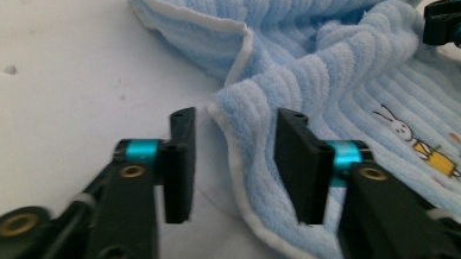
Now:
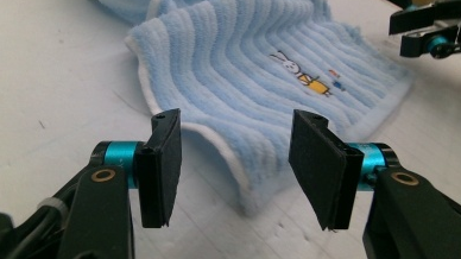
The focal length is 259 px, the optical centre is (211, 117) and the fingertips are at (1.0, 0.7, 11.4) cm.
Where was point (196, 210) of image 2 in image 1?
out of view
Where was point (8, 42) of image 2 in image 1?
[62, 100]
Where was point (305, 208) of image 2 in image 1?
out of view
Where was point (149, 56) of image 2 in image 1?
[245, 143]
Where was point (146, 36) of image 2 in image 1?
[241, 111]
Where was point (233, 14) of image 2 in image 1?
[348, 73]
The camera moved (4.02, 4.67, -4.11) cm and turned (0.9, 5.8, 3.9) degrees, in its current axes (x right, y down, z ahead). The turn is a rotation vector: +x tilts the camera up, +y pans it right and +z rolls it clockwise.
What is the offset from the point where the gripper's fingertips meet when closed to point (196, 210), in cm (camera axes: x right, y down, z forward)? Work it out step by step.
Match in image 1: out of view, so can't triangulate
Estimated depth ≈ 12.4 cm
Right of the camera = (x − centre x) × depth / focal length = (196 − 211) × 12.4 / 259 = -0.7 cm
Down from the camera = (y − centre y) × depth / focal length = (210 − 117) × 12.4 / 259 = 4.5 cm
From the fingertips = (right, down, depth) − fingertips = (-0.7, 4.5, 12.4) − (1.0, 0.7, 11.4) = (-1.7, 3.8, 1.0) cm
Between the fingers? no
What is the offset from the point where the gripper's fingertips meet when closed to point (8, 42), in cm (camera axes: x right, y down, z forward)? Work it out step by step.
Match in image 1: (62, 100)
Lens distortion: small
Without the rotation = (62, 100) rotated by (-0.9, -5.8, -3.9) degrees = (24, 115)
Disparity in y = 115 − 42 = 73 px
Pixels from centre = 115 − 117 = -2 px
Depth = (focal length × move down − pixels from centre × move ahead) / disparity = (259 × 4.67 − (-2) × (-4.11)) / 73 = (1209.53 − 8.22) / 73 = 1201.31 / 73 = 16.5 cm
Right of the camera ≈ -13.1 cm
Down from the camera ≈ -4.8 cm
From the fingertips = (right, down, depth) − fingertips = (-13.1, -4.8, 16.5) − (1.0, 0.7, 11.4) = (-14.1, -5.5, 5.1) cm
Between the fingers? no
